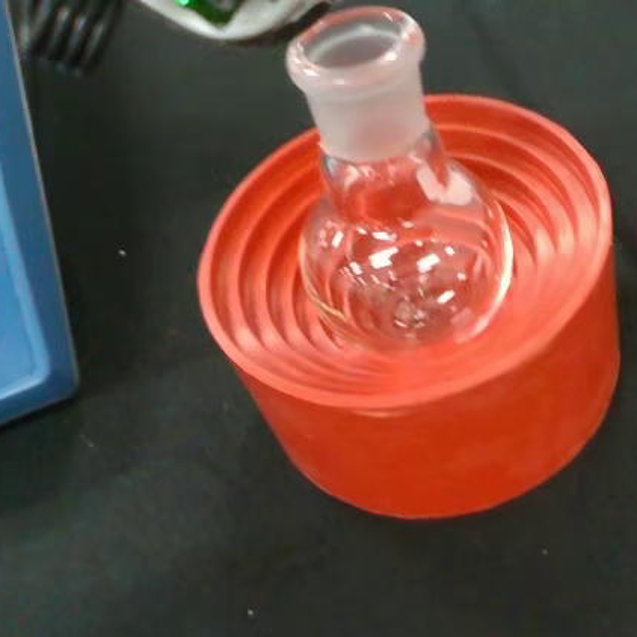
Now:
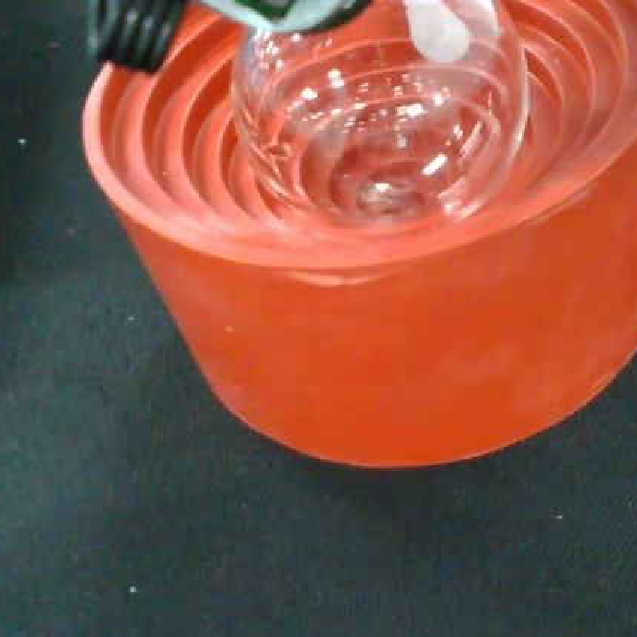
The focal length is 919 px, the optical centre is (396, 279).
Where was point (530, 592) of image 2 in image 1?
[525, 607]
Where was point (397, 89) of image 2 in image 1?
[417, 254]
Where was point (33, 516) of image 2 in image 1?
[174, 562]
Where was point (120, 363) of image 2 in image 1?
[221, 441]
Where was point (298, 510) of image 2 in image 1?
[361, 552]
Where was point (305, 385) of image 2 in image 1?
[363, 470]
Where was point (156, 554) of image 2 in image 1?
[264, 587]
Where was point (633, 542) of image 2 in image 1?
[595, 569]
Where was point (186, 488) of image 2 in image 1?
[280, 537]
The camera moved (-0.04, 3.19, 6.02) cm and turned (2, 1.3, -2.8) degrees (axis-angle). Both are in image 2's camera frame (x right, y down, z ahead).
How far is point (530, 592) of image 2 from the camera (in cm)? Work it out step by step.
In image 1: (525, 607)
Lens distortion: small
Without the rotation = (525, 607) rotated by (-2, -1.3, 2.8) degrees = (488, 648)
Shift in y = 648 - 592 = 56 px
Pixels from centre = 648 - 279 = 369 px
Depth = (focal length · move down - pixels from centre · move ahead) / shift = (919 · 3.19 - 369 · 6.02) / 56 = (2931.61 - 2221.38) / 56 = 710.23 / 56 = 12.7 cm
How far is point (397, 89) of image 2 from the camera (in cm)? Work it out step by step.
In image 1: (417, 254)
Lens distortion: small
Without the rotation = (417, 254) rotated by (-2, -1.3, 2.8) degrees = (397, 287)
Shift in y = 287 - 89 = 198 px
Pixels from centre = 287 - 279 = 8 px
Depth = (focal length · move down - pixels from centre · move ahead) / shift = (919 · 3.19 - 8 · 6.02) / 198 = (2931.61 - 48.16) / 198 = 2883.45 / 198 = 14.6 cm
